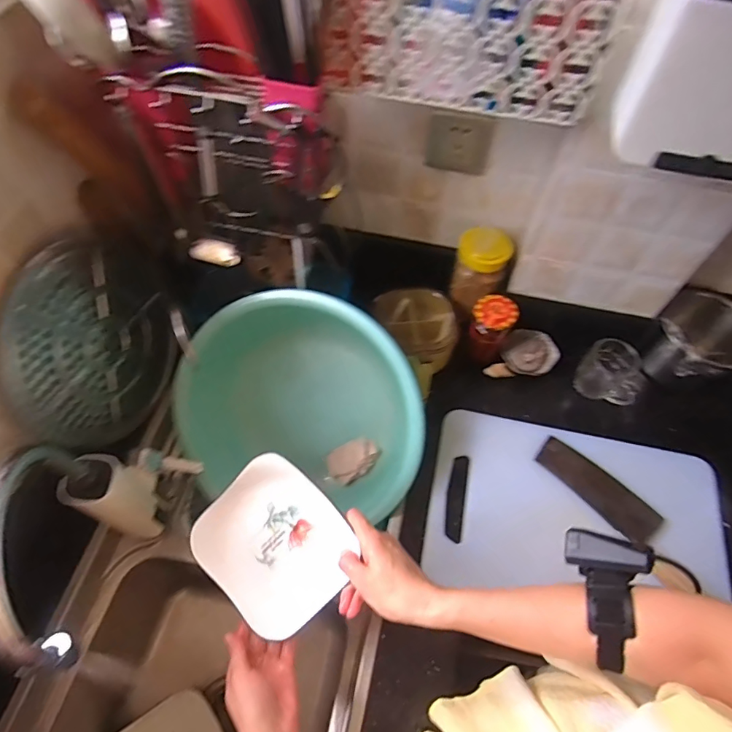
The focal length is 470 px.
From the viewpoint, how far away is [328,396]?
0.826 meters

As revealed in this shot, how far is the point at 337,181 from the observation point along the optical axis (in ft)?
1.937

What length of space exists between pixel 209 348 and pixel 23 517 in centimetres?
35.7

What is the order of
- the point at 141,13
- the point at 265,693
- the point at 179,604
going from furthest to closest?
1. the point at 179,604
2. the point at 141,13
3. the point at 265,693

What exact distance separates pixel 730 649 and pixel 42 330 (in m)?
0.741

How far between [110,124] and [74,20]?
0.320ft

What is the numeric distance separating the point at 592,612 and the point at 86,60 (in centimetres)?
73.9

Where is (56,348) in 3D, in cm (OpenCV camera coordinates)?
(-38.3, -1.7, 60.2)

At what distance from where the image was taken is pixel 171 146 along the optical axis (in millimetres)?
607

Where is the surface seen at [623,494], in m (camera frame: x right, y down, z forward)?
(0.399, 0.201, 0.690)

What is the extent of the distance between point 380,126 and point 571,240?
32.8cm

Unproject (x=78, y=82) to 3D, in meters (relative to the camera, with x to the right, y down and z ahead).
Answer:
(-0.310, -0.303, 0.552)

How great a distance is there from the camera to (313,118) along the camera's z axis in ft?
1.792

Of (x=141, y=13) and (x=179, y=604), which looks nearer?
(x=141, y=13)

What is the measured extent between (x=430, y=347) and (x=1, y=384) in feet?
1.882

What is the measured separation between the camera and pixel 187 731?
2.279 feet

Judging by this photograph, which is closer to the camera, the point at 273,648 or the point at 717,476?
the point at 273,648

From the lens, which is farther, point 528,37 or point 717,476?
point 717,476

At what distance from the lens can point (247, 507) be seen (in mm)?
553

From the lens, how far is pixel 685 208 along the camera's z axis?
1.980 ft

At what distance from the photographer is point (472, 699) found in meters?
0.475

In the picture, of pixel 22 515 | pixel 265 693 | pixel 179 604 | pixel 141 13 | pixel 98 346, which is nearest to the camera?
pixel 265 693

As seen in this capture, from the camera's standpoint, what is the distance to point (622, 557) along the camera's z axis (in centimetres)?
38.1
